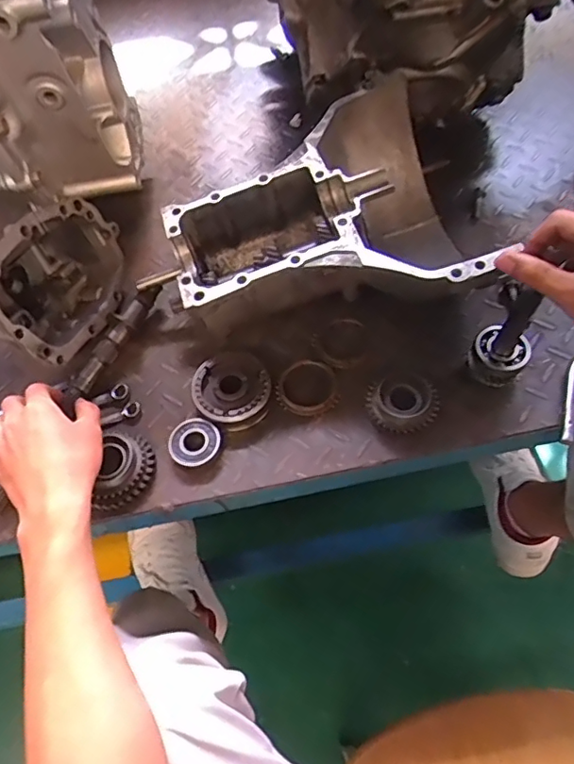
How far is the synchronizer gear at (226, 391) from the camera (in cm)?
54.8
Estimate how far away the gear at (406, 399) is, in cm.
52.6
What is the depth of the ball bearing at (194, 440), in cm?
52.7
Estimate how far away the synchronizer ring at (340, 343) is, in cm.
57.5
